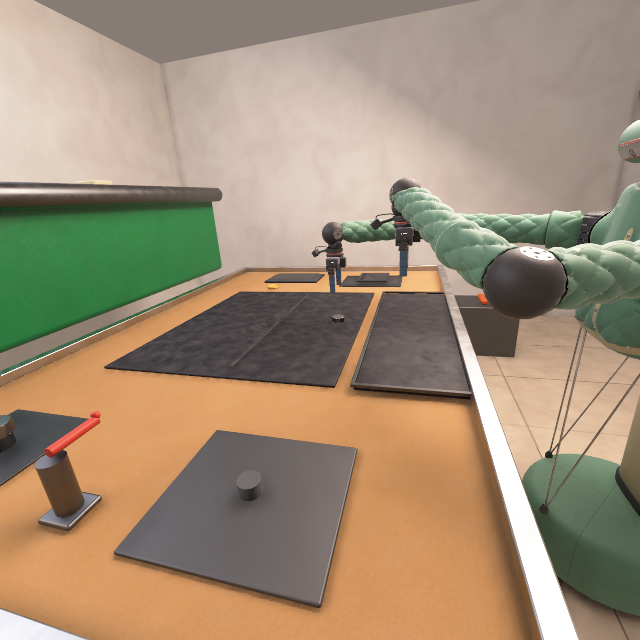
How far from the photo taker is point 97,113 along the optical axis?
3.026 metres

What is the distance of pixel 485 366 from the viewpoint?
2646mm

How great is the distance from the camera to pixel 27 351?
2533 millimetres

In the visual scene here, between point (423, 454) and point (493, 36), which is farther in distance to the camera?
point (493, 36)

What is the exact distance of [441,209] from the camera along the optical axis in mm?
735

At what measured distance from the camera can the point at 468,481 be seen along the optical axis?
0.615 metres

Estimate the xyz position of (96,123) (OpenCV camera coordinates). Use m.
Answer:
(-1.977, -1.738, 3.020)

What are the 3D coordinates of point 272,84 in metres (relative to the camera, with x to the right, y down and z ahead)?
(-0.489, -2.423, 3.514)

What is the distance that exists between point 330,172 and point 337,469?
3.537m

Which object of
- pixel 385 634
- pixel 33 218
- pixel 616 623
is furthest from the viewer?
pixel 33 218

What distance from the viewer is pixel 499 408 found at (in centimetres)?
213.0

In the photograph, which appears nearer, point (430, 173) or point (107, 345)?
point (107, 345)

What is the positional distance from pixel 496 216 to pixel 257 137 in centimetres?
319.0

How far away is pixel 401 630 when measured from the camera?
411mm

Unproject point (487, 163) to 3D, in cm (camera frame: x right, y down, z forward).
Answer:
(160.1, -149.6, 326.3)

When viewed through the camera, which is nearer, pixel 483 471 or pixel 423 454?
pixel 483 471

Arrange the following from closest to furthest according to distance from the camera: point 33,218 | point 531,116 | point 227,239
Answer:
point 33,218 → point 531,116 → point 227,239

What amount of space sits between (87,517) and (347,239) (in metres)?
1.109

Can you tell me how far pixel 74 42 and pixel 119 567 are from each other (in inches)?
153.82

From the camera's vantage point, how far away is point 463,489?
59.9 centimetres

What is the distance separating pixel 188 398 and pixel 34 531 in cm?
41.1

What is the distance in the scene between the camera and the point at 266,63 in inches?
136.34

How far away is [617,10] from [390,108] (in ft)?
5.971
